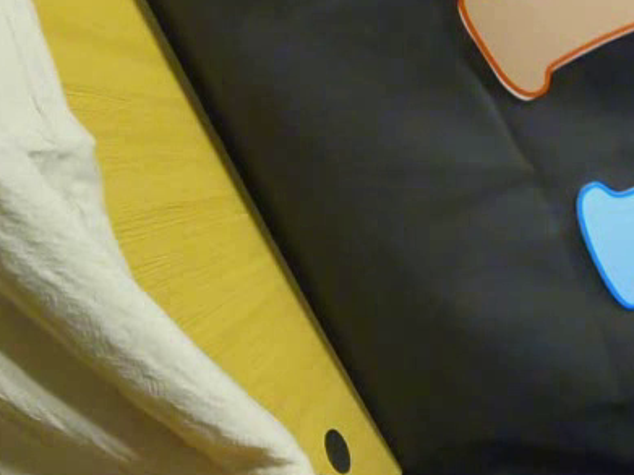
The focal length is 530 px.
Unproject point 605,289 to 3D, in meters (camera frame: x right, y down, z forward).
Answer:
(0.338, 0.064, 0.539)

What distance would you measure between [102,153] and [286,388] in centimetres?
30.9

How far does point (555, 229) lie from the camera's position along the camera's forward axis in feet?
1.75

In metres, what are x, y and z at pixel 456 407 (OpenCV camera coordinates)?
(0.180, 0.245, 0.616)

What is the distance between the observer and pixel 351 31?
1.730 ft

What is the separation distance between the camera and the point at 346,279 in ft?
2.00

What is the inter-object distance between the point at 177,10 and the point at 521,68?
0.42m

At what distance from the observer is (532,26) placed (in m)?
0.48

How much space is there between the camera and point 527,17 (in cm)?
47.4

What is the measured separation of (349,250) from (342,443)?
25.4 centimetres

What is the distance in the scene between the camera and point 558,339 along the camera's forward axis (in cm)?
56.2

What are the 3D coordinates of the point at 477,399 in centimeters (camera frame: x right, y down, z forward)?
(20.5, 23.0, 60.5)

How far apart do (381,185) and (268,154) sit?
13.9cm

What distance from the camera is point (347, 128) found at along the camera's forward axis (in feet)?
1.83

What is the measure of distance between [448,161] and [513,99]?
10.5 cm

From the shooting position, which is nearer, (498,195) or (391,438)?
(498,195)

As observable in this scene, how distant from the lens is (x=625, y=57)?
0.47m

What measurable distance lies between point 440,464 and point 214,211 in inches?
19.63

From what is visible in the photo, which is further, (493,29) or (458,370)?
(458,370)

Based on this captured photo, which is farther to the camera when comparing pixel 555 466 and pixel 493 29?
pixel 555 466

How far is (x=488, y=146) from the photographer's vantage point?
1.723ft
